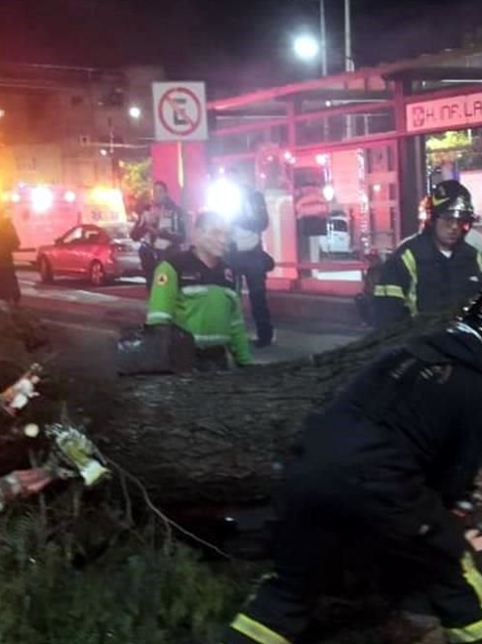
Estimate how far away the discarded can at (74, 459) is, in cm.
441.4
